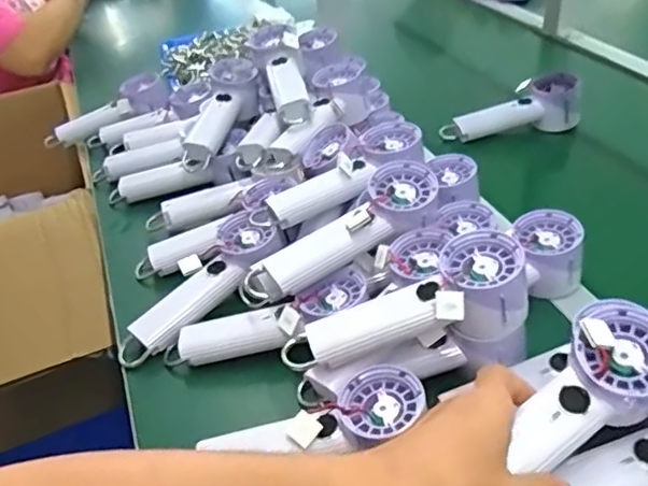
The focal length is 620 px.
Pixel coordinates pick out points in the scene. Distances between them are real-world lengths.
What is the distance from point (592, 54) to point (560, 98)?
0.358m

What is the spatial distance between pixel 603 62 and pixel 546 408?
0.928 metres

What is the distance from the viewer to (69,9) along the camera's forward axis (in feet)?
4.261

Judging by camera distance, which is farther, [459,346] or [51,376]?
[51,376]

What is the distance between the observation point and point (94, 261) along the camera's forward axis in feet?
2.848

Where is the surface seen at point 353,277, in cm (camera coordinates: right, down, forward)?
(2.7, 3.2, 56.0)

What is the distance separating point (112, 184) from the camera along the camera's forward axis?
2.749ft

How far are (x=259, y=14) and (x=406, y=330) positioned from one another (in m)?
0.889

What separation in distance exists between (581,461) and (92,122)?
0.842 metres

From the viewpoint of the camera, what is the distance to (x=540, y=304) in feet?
1.973

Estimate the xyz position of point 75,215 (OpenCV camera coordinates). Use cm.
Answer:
(-33.9, -3.8, 84.4)

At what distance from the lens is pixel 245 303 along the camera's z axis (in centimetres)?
59.2

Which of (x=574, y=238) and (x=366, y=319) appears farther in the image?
(x=574, y=238)

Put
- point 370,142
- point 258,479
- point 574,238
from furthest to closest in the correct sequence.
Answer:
point 370,142
point 574,238
point 258,479

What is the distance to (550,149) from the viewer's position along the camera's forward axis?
902mm

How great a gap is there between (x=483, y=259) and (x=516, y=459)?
0.153 meters

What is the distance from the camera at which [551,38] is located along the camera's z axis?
1142 mm

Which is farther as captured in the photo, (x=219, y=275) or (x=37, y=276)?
(x=37, y=276)

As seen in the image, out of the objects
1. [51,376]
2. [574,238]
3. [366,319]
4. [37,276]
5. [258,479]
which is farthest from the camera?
[37,276]

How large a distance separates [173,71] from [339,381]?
795 millimetres

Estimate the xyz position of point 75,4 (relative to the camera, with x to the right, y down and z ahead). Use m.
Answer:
(-0.536, -0.515, 1.334)

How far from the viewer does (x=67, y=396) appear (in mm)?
779

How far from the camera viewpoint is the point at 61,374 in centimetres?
77.5
